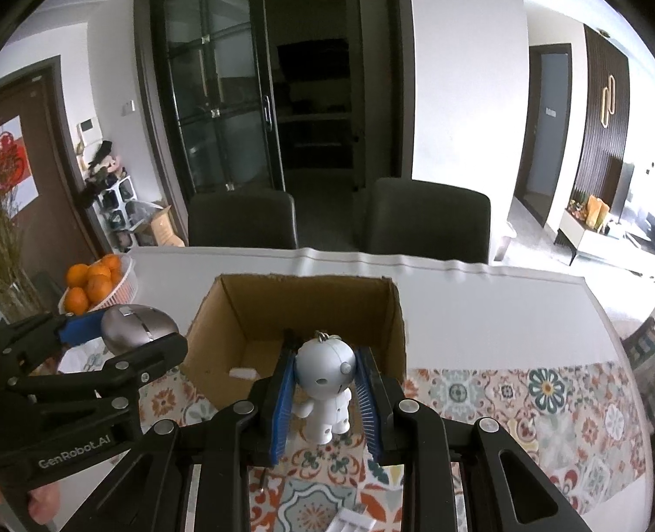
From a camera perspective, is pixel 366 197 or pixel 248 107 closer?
pixel 248 107

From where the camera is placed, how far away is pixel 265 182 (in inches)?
62.42

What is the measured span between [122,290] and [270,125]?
3.890 ft

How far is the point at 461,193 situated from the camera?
685 millimetres

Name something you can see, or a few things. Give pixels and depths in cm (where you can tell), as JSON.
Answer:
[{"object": "white battery holder", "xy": [346, 530]}, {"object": "computer mouse", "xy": [140, 328], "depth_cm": 11.7}, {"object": "box", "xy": [396, 325]}]

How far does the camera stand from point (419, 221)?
73.5cm

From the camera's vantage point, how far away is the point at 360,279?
1.069ft

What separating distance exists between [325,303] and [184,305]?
355 millimetres

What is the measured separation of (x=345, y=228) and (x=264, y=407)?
2.041 meters

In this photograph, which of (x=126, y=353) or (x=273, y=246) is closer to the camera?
(x=126, y=353)

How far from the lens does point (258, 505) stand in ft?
0.737

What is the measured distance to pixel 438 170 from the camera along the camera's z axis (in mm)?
1235

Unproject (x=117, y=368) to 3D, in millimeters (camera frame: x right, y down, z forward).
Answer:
(-90, 42, 82)

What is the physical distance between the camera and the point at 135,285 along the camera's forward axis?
565 millimetres

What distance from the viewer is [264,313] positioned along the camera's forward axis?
0.381m

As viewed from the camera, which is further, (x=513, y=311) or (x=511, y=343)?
(x=513, y=311)

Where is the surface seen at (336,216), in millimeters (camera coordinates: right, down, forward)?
(76, -425, 2262)

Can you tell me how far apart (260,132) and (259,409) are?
5.181 feet
